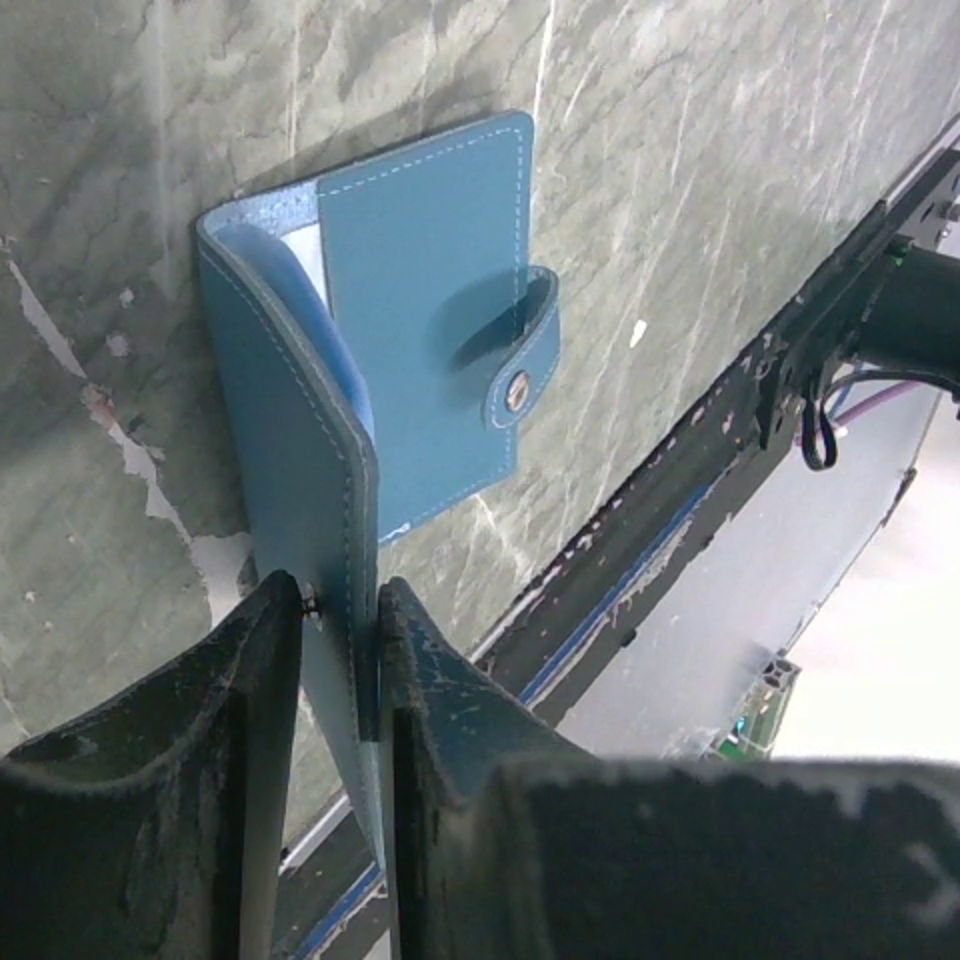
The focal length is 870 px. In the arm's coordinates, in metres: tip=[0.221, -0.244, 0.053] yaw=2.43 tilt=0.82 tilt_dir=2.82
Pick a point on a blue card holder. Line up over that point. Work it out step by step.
Blue card holder: at (379, 299)
Spot straight below the gripper: (173, 469)
Error right in the image ≈ 0.055 m
Error up in the image ≈ 0.024 m
Image right, in the arm's axes = (cos(yaw), sin(yaw)) = (cos(2.43), sin(2.43)) = (-0.757, 0.653)
Image up, in the arm's axes = (-sin(yaw), cos(yaw)) = (-0.653, -0.757)
Move = error right · image right + error up · image up = 0.055 · (-0.757, 0.653) + 0.024 · (-0.653, -0.757) = (-0.057, 0.018) m
New position = tip + move = (0.221, -0.244) + (-0.057, 0.018) = (0.164, -0.226) m
Distance to move = √((-0.057)² + 0.018²) = 0.060 m
Lined up before the move (within 0.02 m)? 0.060 ≥ 0.02, so no
